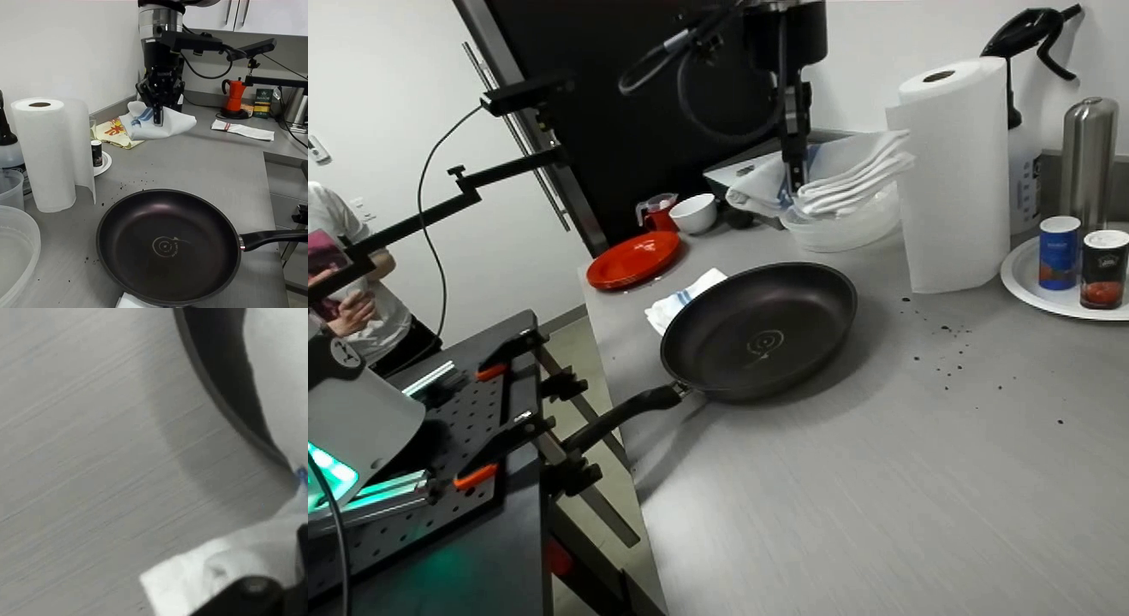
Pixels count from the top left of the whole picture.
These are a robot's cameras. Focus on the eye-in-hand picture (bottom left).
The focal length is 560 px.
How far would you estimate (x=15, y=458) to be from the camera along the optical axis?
0.45 meters

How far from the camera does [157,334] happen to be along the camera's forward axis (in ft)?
1.36

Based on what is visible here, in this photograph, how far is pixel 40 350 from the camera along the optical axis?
0.43 metres

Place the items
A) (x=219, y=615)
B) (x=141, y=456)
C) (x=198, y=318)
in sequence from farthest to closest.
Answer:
1. (x=141, y=456)
2. (x=198, y=318)
3. (x=219, y=615)

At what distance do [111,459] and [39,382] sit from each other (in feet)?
0.25

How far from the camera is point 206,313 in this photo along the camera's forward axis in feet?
1.25

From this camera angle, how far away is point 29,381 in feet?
1.44

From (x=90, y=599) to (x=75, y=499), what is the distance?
0.08 m

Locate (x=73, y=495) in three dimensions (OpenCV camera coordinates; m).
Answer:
(-0.060, 0.026, 0.444)

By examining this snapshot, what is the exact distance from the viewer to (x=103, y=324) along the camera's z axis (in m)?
0.42

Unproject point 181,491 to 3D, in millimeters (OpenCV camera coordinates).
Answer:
(21, 23, 427)

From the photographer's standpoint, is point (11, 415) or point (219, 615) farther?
point (11, 415)

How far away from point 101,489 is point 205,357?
0.452 ft

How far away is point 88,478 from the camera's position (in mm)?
440

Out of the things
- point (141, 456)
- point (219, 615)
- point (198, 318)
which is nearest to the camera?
point (219, 615)

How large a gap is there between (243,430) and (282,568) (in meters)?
0.20

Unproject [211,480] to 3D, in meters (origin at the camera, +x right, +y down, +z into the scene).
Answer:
(0.044, 0.014, 0.421)

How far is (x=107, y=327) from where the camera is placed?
422 mm

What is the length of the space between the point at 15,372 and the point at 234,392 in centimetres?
16.8

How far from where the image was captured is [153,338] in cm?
41.6

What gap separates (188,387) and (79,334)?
0.288ft

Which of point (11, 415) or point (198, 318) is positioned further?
point (11, 415)
